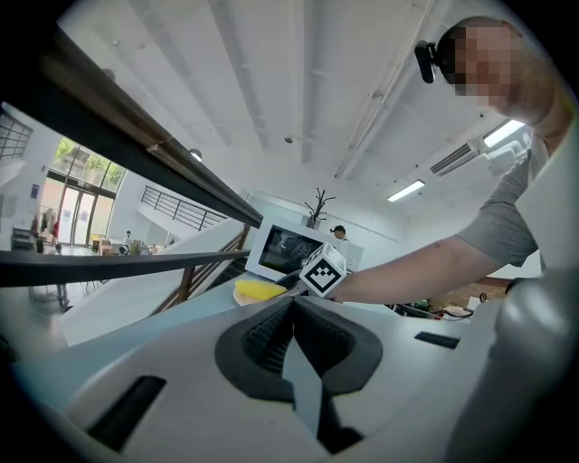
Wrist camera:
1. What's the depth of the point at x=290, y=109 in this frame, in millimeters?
About 2493 mm.
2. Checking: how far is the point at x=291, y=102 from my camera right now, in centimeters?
224.0 cm or so.
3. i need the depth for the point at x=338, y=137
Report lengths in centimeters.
Roughly 280.3 cm.
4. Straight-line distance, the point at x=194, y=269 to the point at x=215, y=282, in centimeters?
~63.5 cm
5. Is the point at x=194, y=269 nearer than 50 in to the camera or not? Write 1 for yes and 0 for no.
0
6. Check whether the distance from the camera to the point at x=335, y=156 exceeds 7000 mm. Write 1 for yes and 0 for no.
0
